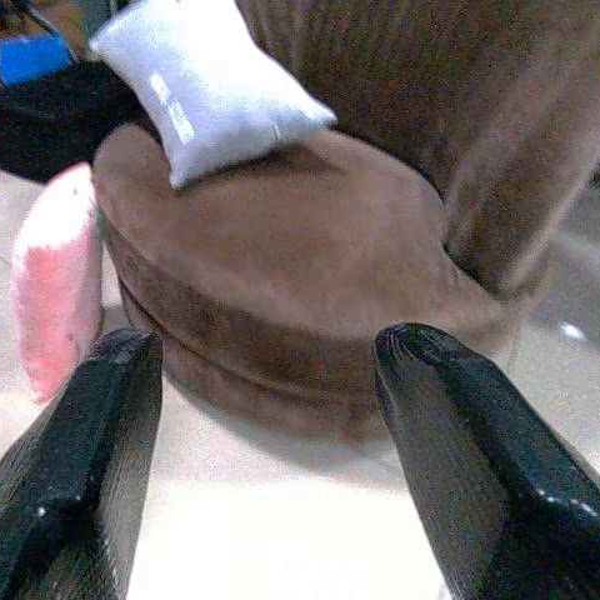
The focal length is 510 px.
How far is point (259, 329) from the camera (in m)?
0.68
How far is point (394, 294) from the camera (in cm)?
65.3
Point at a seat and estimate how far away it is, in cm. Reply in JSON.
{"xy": [419, 211], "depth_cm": 79.5}
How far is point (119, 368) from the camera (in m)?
0.08
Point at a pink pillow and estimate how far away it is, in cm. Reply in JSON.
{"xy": [55, 281], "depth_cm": 79.0}
